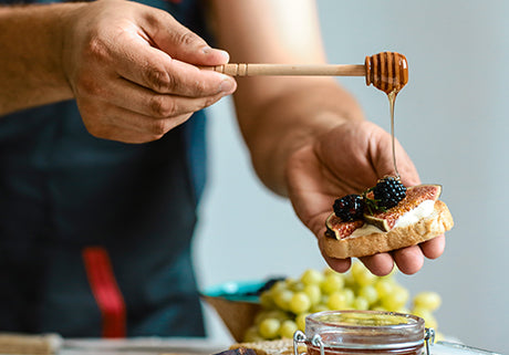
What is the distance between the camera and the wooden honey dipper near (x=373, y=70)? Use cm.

59.6 centimeters

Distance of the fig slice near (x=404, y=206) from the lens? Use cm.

61.4 centimeters

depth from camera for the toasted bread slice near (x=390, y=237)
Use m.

0.600 meters

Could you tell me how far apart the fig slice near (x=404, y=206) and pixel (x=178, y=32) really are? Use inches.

7.6 inches

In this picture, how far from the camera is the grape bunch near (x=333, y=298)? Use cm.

69.2 centimeters

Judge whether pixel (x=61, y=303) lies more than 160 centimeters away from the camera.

No

